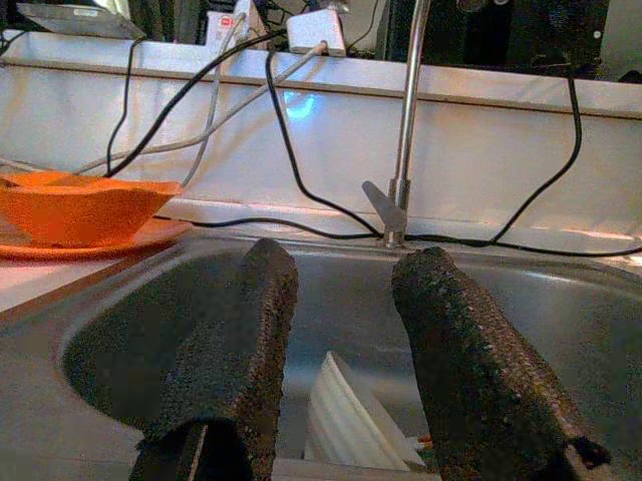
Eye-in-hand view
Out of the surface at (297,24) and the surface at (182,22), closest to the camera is the surface at (297,24).
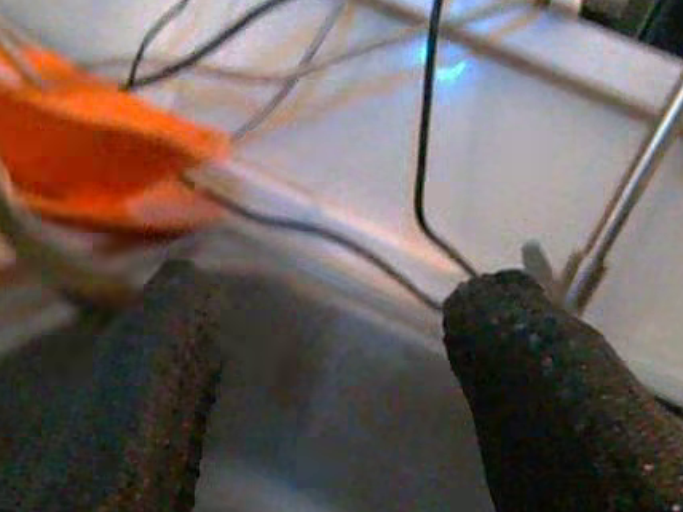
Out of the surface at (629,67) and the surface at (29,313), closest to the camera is the surface at (29,313).
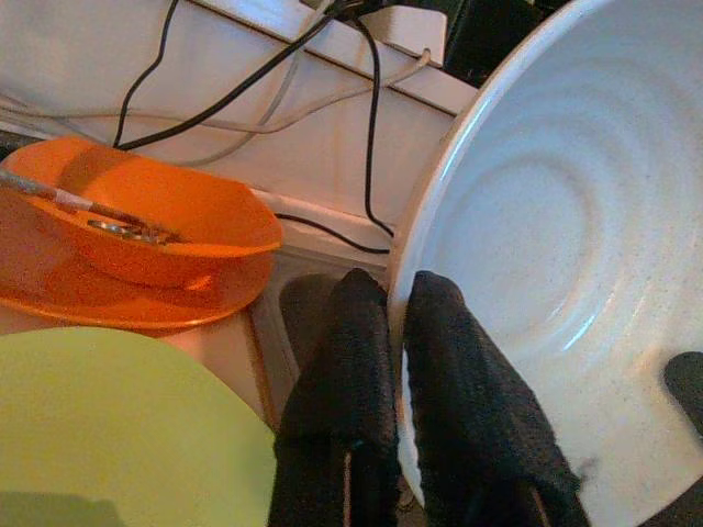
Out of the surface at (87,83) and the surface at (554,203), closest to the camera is the surface at (554,203).
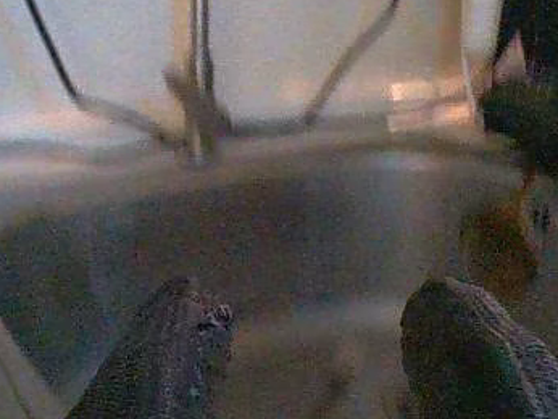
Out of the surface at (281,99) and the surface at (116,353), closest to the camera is the surface at (116,353).
